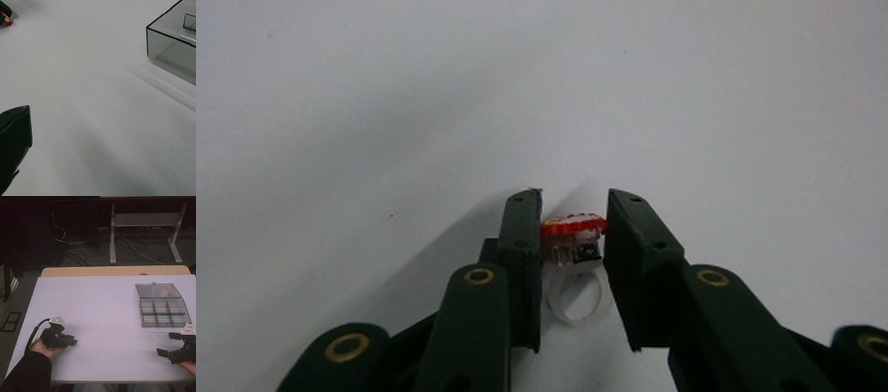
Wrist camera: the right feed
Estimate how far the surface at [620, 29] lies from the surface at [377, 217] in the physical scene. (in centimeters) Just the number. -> 12.7
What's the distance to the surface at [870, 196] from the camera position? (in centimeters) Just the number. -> 16.2
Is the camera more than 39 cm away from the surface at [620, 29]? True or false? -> False
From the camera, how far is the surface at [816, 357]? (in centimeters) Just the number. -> 6.1
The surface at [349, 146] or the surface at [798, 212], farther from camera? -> surface at [798, 212]
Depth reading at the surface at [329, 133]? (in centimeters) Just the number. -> 11.6
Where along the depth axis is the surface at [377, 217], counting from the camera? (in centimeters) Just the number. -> 11.2
